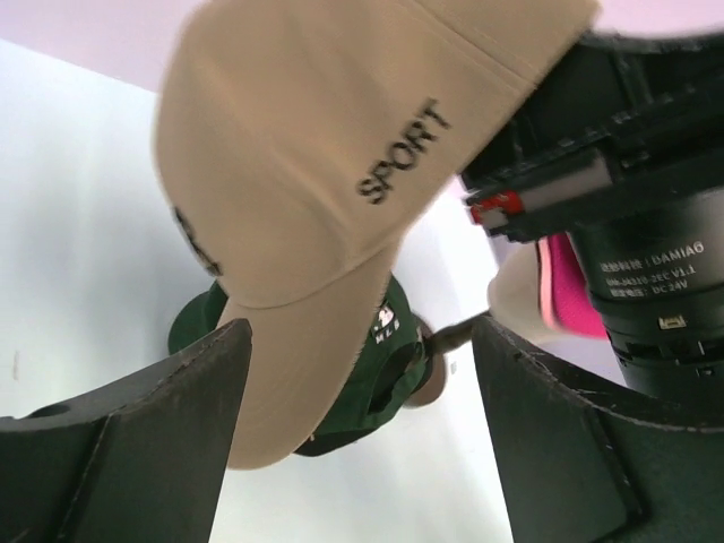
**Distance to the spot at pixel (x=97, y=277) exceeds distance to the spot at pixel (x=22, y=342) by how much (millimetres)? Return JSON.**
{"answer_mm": 64}

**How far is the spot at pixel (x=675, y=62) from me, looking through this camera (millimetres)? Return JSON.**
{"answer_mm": 132}

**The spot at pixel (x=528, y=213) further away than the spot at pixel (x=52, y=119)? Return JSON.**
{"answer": false}

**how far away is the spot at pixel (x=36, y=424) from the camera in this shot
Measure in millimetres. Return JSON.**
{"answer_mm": 64}

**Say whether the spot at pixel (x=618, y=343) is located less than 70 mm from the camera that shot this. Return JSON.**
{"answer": false}

